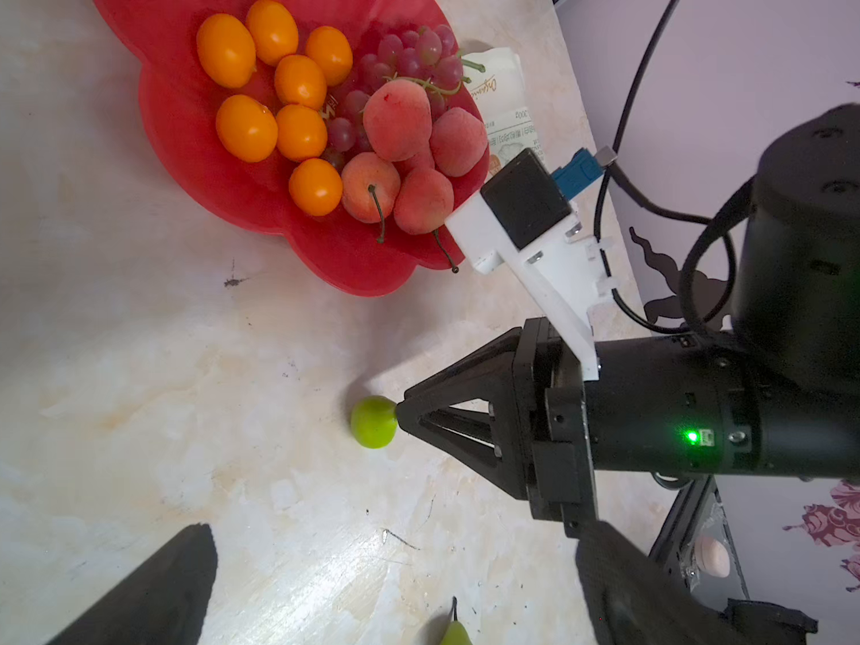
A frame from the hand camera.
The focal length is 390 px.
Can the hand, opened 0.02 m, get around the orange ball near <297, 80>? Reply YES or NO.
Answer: NO
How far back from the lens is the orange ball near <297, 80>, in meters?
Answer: 0.237 m
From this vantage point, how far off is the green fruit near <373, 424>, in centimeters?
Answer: 23.6 cm
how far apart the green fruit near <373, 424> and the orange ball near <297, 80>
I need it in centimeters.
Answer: 20.3 cm
